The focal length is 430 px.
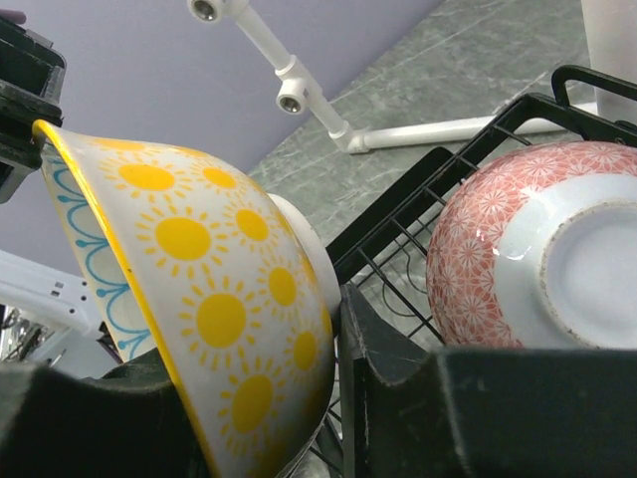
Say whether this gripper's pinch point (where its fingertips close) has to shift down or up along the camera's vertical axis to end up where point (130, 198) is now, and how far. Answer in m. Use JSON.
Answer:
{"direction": "up", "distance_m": 0.025}

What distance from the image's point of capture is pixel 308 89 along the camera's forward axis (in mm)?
552

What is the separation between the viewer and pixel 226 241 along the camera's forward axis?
3.46 inches

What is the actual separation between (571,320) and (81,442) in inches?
5.57

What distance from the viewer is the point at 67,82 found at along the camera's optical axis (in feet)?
2.026

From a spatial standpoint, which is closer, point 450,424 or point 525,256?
point 450,424

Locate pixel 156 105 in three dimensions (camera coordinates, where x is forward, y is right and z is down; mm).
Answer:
(682, -257, -213)

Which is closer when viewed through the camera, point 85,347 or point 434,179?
point 434,179

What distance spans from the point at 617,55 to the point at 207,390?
0.212m

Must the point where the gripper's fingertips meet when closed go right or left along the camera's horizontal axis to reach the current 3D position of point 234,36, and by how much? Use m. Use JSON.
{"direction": "left", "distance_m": 0.124}

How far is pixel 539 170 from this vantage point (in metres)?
0.156

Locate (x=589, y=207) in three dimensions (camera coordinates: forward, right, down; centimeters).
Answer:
(13.5, 8.6, -1.0)

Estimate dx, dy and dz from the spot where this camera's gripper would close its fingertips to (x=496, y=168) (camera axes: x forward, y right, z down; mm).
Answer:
(27, 79, -47)

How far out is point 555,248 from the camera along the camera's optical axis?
0.448 ft

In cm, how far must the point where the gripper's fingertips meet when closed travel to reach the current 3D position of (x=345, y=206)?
47.1

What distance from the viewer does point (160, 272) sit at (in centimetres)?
7.5

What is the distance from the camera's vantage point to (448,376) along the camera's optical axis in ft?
0.110

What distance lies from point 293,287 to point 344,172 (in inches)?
22.39

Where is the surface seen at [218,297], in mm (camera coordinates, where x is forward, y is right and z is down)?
(80, -19, 11)

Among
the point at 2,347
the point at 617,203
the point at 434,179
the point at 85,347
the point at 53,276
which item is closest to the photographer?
the point at 617,203

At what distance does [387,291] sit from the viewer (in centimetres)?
50.0

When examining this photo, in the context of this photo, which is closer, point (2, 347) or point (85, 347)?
point (85, 347)

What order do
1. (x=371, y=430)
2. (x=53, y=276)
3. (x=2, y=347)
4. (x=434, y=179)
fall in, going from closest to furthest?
1. (x=371, y=430)
2. (x=434, y=179)
3. (x=53, y=276)
4. (x=2, y=347)

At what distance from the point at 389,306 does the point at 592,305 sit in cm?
36.2

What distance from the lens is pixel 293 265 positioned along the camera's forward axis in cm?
10.0

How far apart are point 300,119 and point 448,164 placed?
0.592 m

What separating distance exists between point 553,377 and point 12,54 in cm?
18.8
